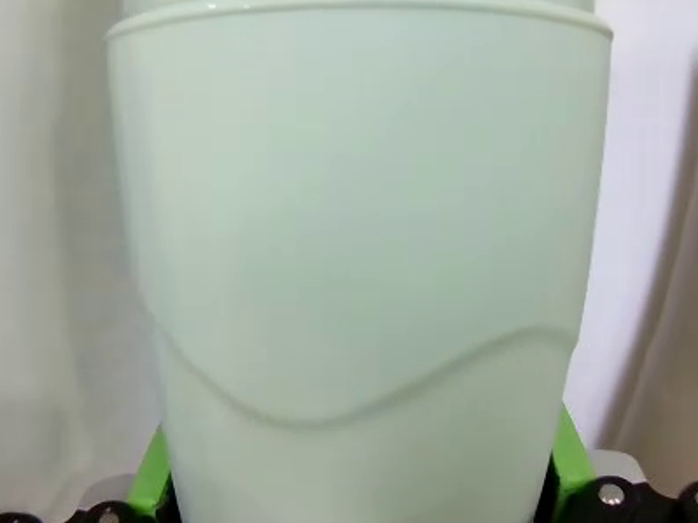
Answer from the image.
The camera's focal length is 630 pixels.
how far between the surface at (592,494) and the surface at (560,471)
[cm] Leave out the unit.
0.9

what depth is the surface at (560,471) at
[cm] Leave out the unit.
10.5

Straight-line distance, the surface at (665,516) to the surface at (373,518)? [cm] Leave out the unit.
5.1

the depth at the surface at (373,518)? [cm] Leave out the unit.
8.2

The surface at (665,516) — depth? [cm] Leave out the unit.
9.2

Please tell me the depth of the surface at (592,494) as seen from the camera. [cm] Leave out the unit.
9.6

